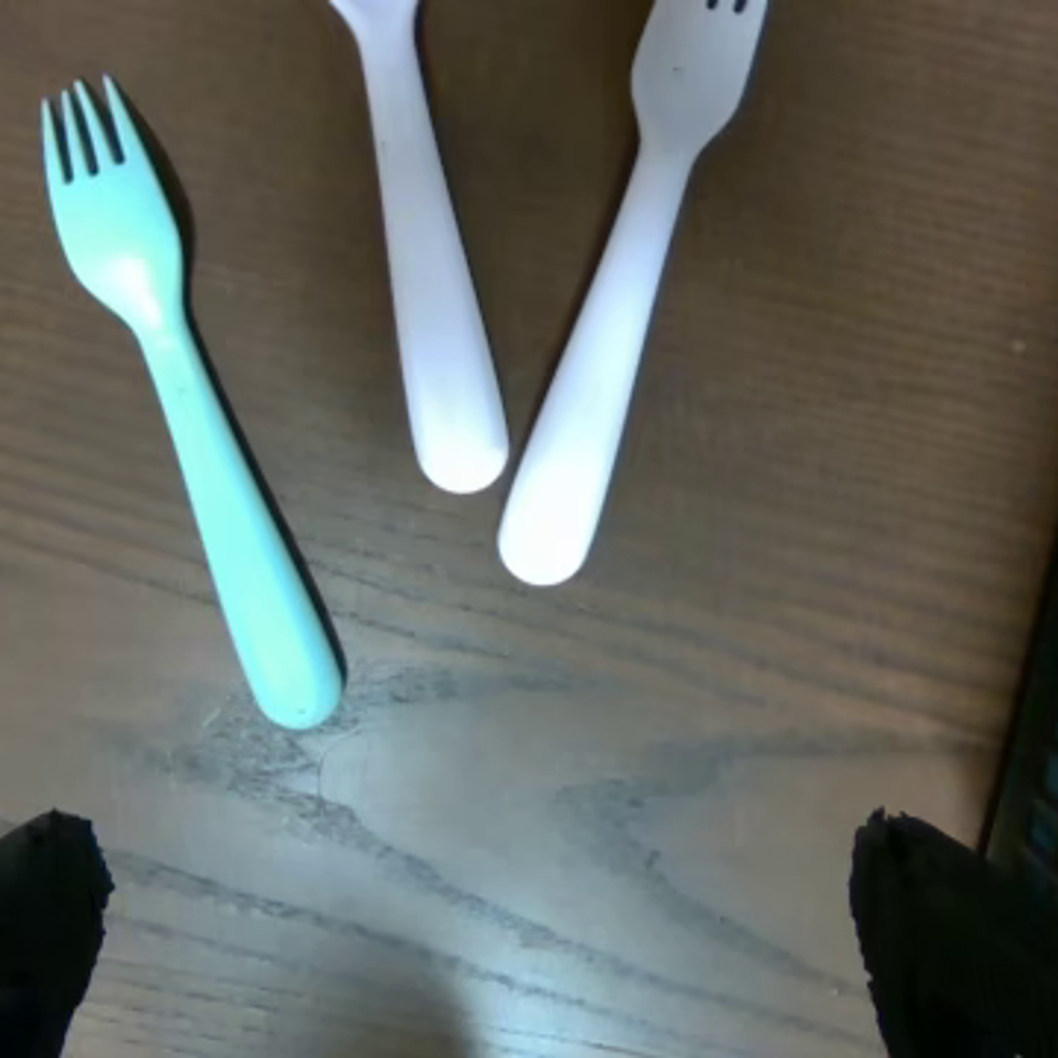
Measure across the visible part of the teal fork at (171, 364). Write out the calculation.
Physical span ≈ 15.8 cm
Endpoints: (64, 95), (315, 723)
Span in pixels = √((315 − 64)² + (723 − 95)²) = 676 px
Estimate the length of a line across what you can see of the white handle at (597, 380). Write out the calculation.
Physical span ≈ 10.5 cm
Endpoints: (530, 583), (673, 153)
Span in pixels = √((673 − 530)² + (583 − 153)²) = 453 px
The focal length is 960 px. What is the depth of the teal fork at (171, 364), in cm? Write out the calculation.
Depth = focal length × physical span / span in pixels = 960 × 15.8 / 676 = 22.4 cm
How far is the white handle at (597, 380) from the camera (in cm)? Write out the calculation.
Depth = focal length × physical span / span in pixels = 960 × 10.5 / 453 = 22.3 cm
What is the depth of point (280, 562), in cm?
23.0
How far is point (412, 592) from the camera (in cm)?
23.7
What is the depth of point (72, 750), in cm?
24.2
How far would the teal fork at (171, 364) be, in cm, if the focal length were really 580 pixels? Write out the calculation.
Depth = focal length × physical span / span in pixels = 580 × 15.8 / 676 = 13.6 cm
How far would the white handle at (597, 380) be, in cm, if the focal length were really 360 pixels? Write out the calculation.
Depth = focal length × physical span / span in pixels = 360 × 10.5 / 453 = 8.3 cm
